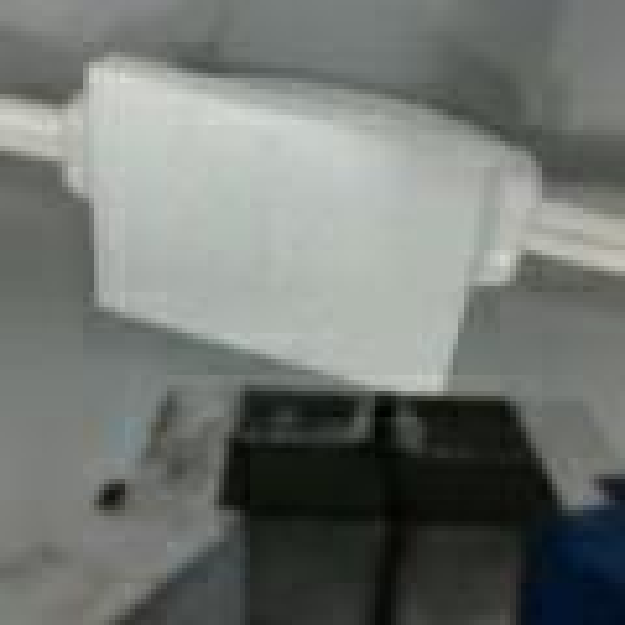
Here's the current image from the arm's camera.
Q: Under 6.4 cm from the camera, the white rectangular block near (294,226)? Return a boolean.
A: False
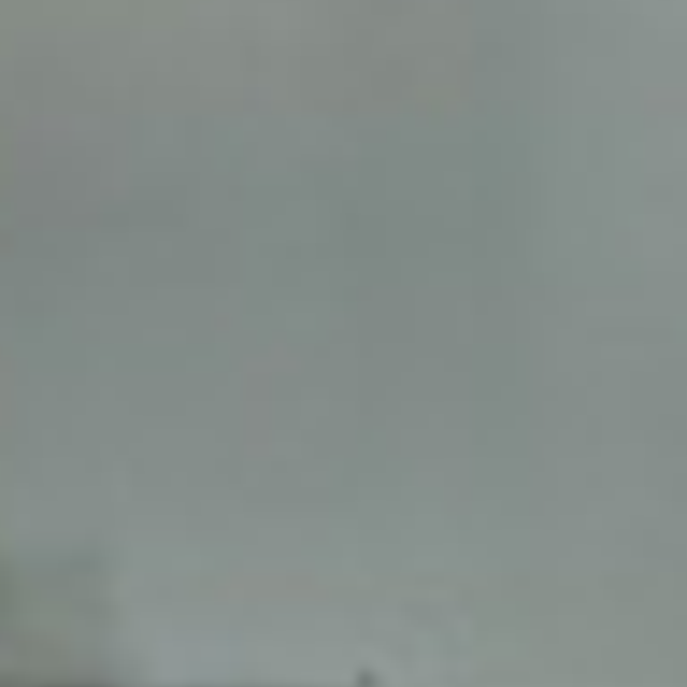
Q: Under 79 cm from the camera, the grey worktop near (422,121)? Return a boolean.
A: True
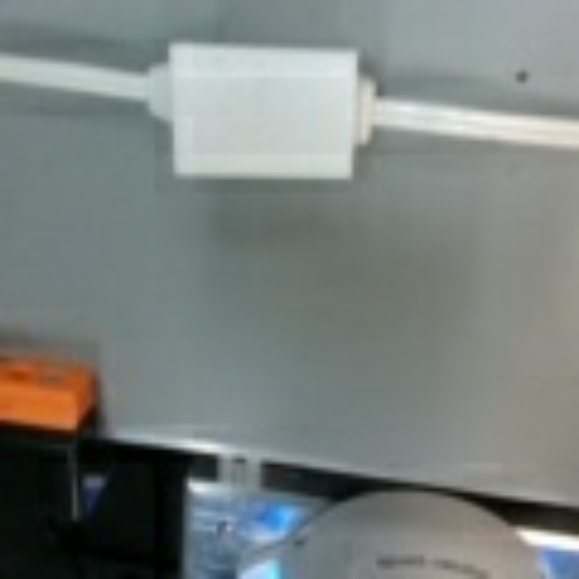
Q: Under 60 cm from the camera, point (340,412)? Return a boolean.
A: True
